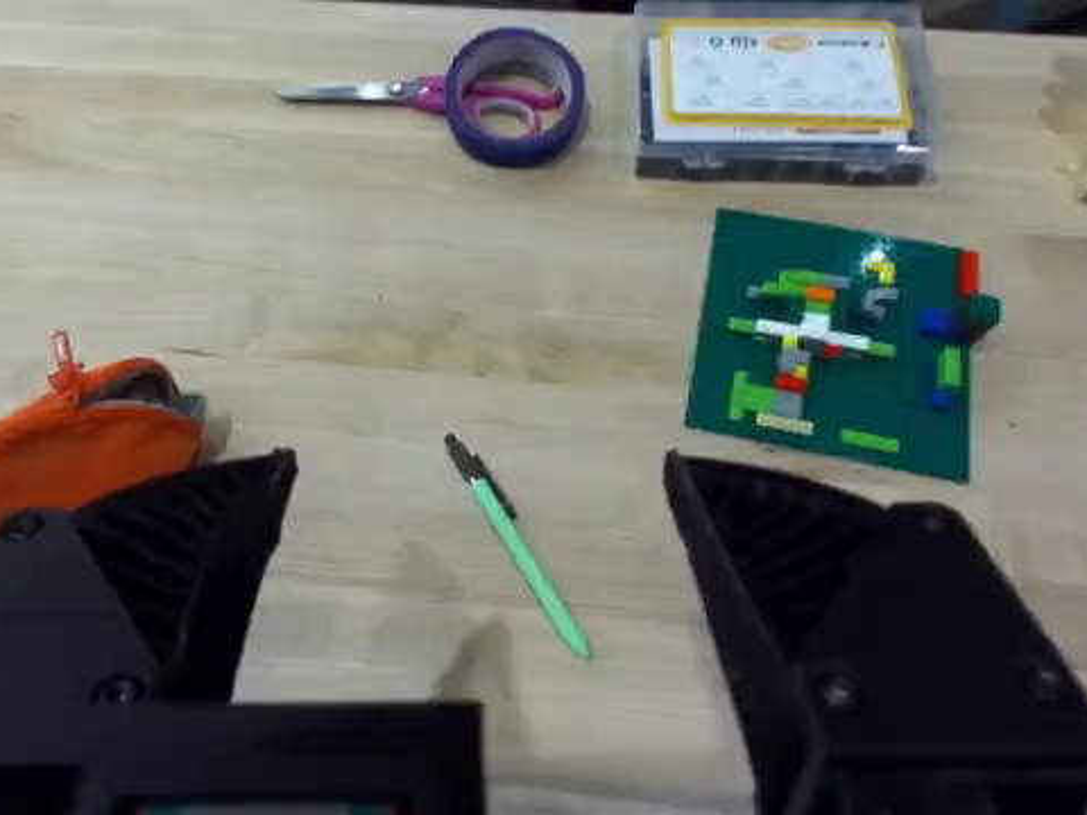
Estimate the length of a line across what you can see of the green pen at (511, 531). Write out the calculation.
Real size ≈ 14.6 cm
Edges: (452, 435), (588, 657)
Size in the image = sqrt((588 - 452)^2 + (657 - 435)^2) = 260 px
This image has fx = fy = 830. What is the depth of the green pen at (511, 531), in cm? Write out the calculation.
Distance = focal length * real size / size in the image = 830 * 14.6 / 260 = 46.6 cm
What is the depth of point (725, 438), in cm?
49.0
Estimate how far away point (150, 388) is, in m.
0.459
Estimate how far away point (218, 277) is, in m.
0.552
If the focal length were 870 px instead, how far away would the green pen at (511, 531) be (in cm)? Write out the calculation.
Distance = focal length * real size / size in the image = 870 * 14.6 / 260 = 48.9 cm
